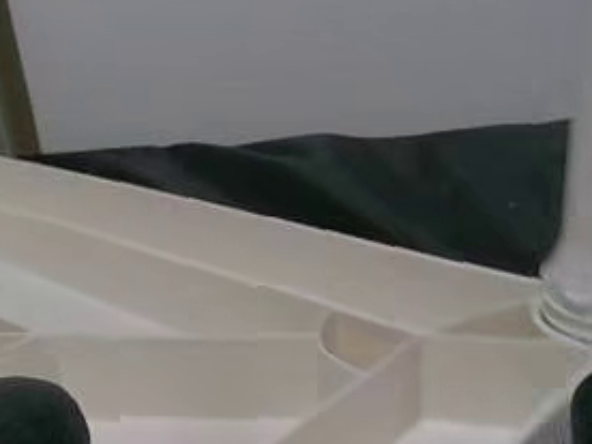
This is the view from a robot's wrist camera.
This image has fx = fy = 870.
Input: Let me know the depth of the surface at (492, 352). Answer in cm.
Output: 22.0 centimeters from the camera.
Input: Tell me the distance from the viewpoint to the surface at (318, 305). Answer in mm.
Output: Maybe 271 millimeters.
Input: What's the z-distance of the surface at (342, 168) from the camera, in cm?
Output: Somewhere near 45.0 centimeters.
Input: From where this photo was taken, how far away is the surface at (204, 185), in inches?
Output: About 17.6 inches from the camera.
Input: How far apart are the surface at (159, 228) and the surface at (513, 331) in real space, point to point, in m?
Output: Best guess: 0.139 meters.
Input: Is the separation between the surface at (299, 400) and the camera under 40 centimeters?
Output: Yes
